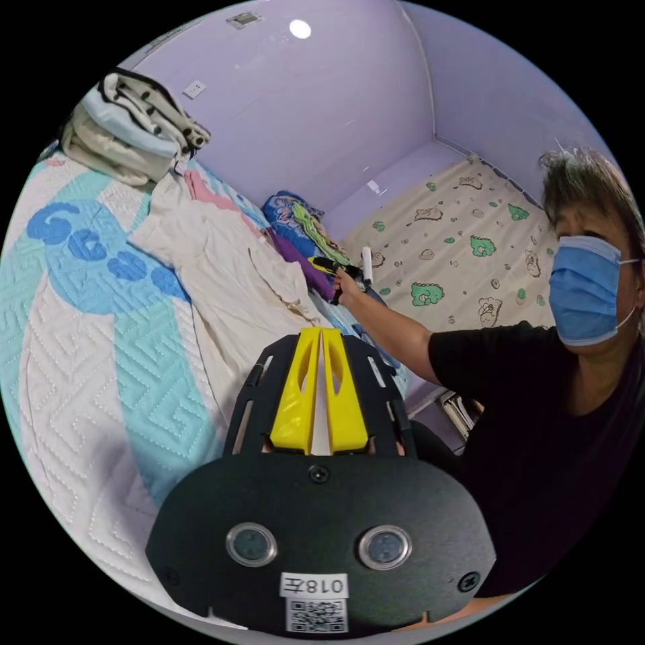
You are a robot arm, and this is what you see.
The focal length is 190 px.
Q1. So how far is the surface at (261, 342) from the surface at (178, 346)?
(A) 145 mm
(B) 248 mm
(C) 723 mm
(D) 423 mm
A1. A

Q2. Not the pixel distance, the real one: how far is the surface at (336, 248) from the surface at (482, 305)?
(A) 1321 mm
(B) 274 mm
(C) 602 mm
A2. A

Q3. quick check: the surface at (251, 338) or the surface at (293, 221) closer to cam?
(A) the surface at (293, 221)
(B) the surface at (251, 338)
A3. B

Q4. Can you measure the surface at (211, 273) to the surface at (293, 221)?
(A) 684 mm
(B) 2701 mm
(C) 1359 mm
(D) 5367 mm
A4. C

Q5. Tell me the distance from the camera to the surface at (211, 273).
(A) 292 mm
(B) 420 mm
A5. A

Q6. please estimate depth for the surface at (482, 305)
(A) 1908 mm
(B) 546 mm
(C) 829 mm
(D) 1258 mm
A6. D

